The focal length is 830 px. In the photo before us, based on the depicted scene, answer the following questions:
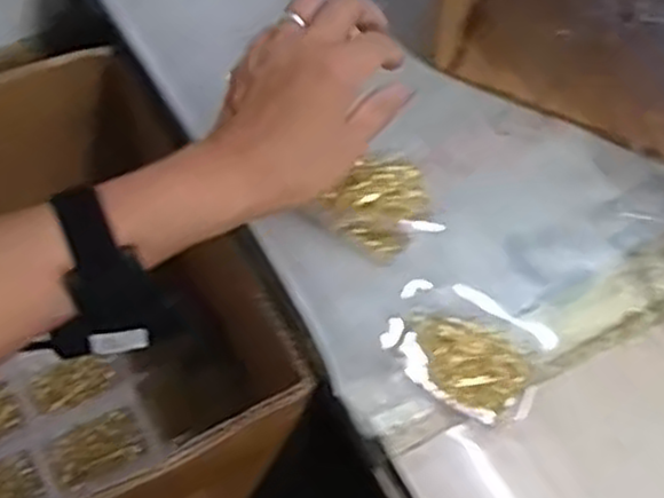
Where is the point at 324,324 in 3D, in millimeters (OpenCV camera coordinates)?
(-4, 44, 486)

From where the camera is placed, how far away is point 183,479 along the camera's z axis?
1.574 feet

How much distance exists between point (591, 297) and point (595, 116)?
15.6 centimetres

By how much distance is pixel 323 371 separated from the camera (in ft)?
1.573

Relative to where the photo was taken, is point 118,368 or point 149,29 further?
point 118,368

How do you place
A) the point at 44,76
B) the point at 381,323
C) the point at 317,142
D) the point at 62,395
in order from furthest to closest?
1. the point at 62,395
2. the point at 44,76
3. the point at 381,323
4. the point at 317,142

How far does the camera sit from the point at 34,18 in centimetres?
72.1

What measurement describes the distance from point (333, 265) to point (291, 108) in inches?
4.54

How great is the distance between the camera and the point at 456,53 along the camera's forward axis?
59.6 centimetres

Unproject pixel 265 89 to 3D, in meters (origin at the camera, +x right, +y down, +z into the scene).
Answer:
(-0.034, -0.080, 0.422)

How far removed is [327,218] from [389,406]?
120 mm

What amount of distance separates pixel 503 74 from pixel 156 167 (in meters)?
0.295

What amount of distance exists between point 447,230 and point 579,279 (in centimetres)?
8.7

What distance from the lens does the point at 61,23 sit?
2.406 feet

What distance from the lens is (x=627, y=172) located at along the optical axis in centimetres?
55.9

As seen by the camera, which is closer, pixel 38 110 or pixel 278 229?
pixel 278 229

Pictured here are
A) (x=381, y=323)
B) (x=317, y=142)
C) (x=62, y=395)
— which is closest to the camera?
(x=317, y=142)

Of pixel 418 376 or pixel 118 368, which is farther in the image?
pixel 118 368

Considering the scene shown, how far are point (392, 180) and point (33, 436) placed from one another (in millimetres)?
374

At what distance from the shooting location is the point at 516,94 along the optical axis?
0.597m

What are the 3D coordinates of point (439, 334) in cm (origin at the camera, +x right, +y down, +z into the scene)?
(6.0, 4.8, 46.9)

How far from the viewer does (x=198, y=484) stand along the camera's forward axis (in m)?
0.506

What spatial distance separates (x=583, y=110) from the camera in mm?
597
